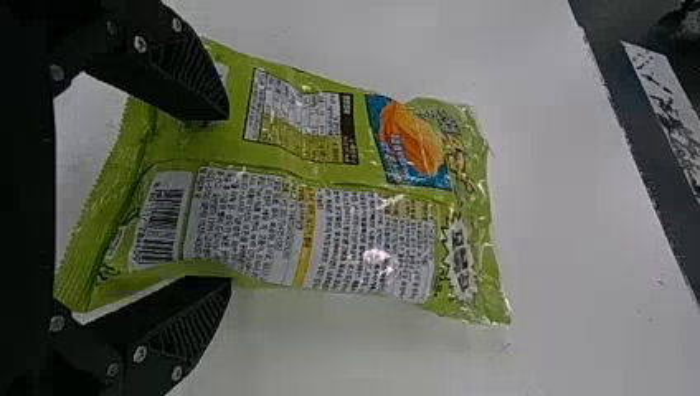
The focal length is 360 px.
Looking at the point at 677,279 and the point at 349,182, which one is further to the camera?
the point at 677,279

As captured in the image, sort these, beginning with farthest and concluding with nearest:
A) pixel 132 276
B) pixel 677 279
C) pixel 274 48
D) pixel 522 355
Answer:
1. pixel 677 279
2. pixel 274 48
3. pixel 522 355
4. pixel 132 276

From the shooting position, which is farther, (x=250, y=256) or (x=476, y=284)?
(x=476, y=284)

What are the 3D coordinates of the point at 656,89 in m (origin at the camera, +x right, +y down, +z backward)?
(1.782, -0.633, -2.108)

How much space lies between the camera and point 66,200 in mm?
194

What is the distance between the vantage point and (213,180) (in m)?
0.167

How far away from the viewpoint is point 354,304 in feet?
0.725

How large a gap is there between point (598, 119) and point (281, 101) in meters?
0.367

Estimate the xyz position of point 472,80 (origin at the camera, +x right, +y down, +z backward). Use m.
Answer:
(0.116, -0.116, -0.354)

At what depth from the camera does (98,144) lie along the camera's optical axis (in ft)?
0.694

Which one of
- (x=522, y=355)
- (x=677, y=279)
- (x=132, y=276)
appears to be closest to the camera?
(x=132, y=276)

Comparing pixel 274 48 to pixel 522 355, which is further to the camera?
pixel 274 48

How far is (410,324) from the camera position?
0.227m

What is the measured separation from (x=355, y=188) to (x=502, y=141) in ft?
0.646

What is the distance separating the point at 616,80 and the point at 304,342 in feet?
8.071

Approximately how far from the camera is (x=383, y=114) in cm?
23.1

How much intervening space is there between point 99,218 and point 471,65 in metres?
0.341

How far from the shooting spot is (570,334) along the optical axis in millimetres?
263

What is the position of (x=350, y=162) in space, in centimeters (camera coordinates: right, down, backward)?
(-0.3, -1.9, -20.5)

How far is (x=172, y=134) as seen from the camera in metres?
0.177

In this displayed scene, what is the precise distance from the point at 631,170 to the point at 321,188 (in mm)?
364

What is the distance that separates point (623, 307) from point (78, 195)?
1.294ft

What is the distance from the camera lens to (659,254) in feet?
1.092
